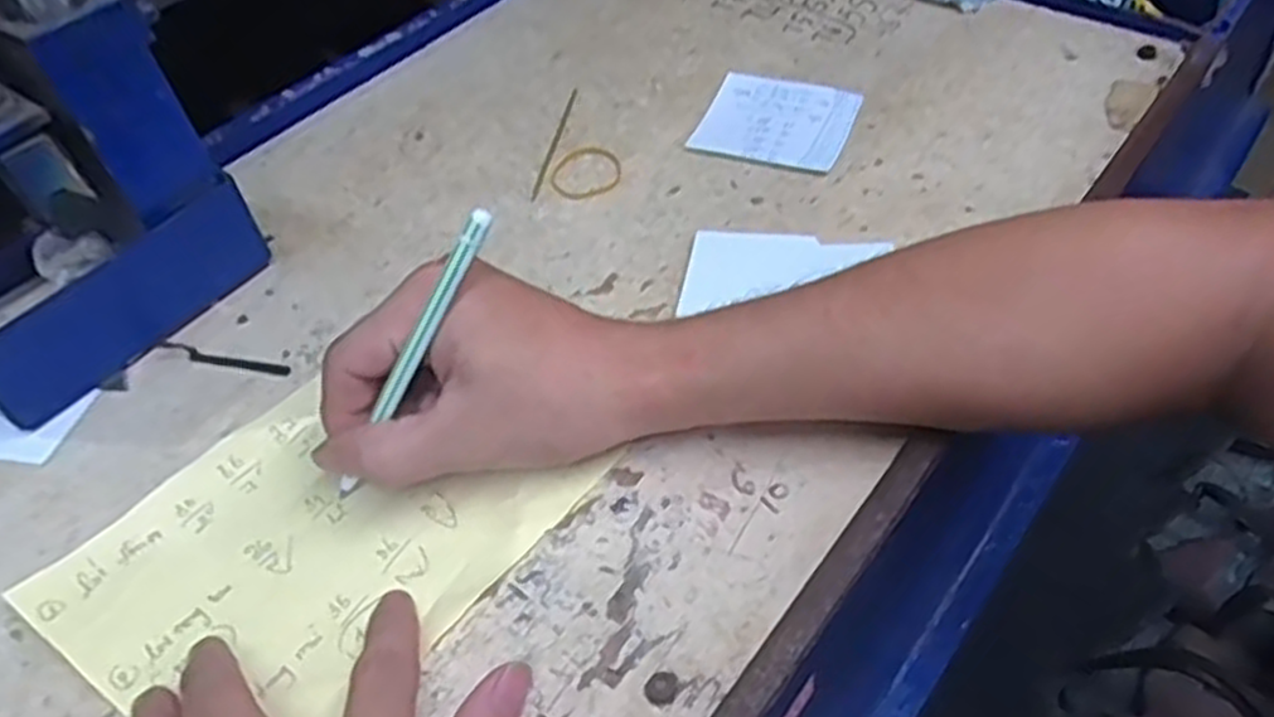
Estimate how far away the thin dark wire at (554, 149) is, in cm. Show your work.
Endpoints: (576, 88), (531, 200)
True size ≈ 7.0 cm
Size in pixels = √((576 − 531)² + (200 − 88)²) = 121 px
Focal length ≈ 920 px
Distance from the camera = focal length × true size / size in pixels = 920 × 7.0 / 121 = 53.2 cm
